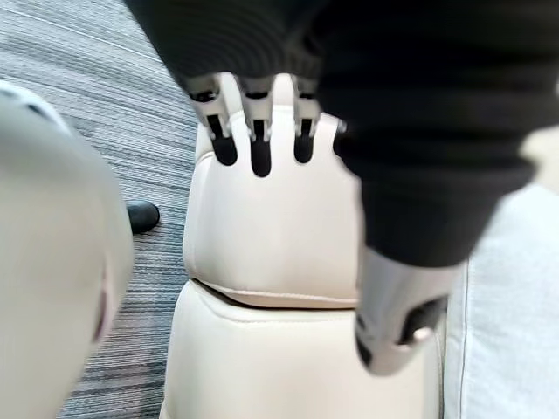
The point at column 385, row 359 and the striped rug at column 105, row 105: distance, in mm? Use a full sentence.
The real-world distance between the point at column 385, row 359 and the striped rug at column 105, row 105 is approximately 645 millimetres.
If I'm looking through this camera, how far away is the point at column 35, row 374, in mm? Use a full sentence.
From where the picture was taken, the point at column 35, row 374 is about 172 millimetres away.
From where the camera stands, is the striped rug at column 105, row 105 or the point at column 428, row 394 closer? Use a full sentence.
For the striped rug at column 105, row 105 versus the point at column 428, row 394, closer to the camera is the point at column 428, row 394.
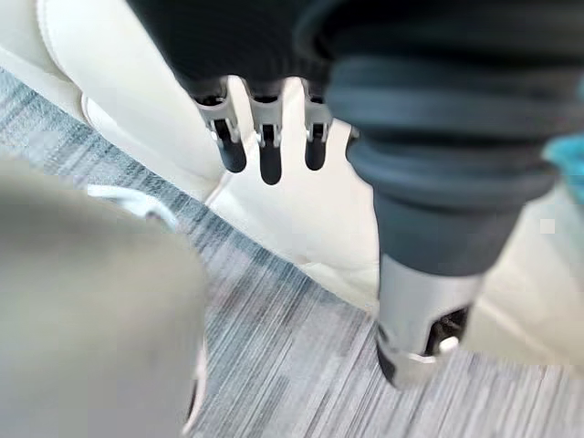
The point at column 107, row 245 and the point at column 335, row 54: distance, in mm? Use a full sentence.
The real-world distance between the point at column 107, row 245 and the point at column 335, row 54 is approximately 190 millimetres.
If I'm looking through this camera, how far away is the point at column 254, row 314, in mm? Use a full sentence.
From where the picture was taken, the point at column 254, row 314 is about 592 millimetres away.
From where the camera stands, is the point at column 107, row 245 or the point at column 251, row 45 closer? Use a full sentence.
For the point at column 107, row 245 versus the point at column 251, row 45, closer to the camera is the point at column 251, row 45.
